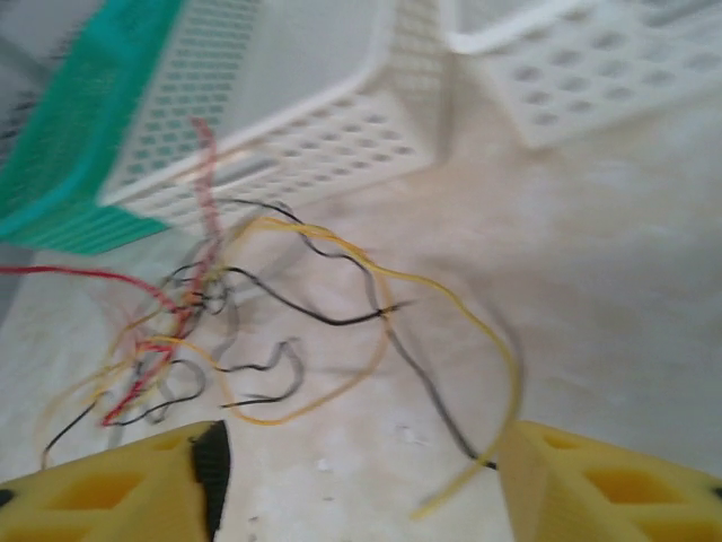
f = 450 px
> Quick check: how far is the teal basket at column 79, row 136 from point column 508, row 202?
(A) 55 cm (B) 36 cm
A
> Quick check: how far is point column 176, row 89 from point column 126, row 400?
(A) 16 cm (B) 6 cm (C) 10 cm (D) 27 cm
D
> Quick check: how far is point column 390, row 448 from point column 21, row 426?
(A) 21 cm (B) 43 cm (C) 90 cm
B
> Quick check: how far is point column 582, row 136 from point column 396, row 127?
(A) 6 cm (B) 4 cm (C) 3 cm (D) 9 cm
D
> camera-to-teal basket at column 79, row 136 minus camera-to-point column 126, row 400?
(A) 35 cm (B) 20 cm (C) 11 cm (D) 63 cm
B
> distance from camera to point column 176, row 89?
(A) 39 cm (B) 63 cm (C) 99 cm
A
